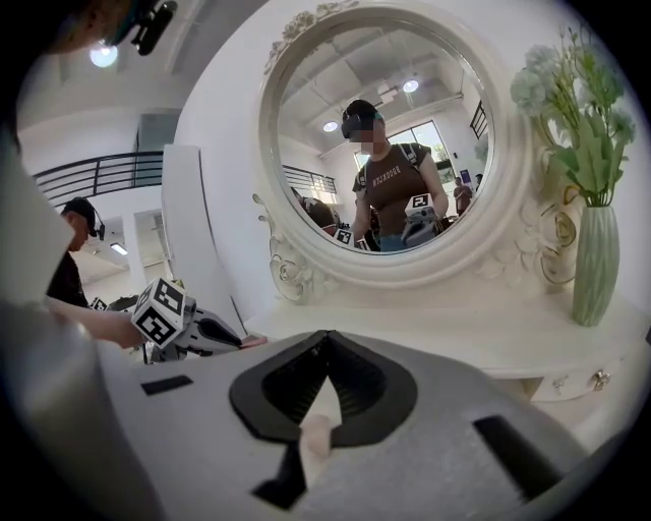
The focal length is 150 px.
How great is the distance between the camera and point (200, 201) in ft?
2.562

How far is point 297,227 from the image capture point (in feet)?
1.073

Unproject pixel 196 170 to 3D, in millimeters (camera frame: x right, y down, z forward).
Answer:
(-867, -564, 767)

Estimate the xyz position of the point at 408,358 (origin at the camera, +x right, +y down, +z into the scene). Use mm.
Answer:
(41, 52, 63)

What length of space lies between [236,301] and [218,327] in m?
0.656

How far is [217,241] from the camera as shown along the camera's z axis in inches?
30.98

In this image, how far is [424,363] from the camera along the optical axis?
0.057 meters

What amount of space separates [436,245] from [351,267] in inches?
5.47

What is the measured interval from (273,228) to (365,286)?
26.3cm

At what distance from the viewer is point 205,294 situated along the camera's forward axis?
0.727m

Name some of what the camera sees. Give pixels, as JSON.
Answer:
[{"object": "small drawer knob", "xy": [599, 379]}]

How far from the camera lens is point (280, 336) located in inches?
10.62

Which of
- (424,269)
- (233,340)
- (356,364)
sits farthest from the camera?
(233,340)

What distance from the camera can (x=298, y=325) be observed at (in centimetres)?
30.2

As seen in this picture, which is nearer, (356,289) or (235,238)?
(356,289)

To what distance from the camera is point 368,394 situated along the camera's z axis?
6.0 cm

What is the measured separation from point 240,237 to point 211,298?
48.0cm
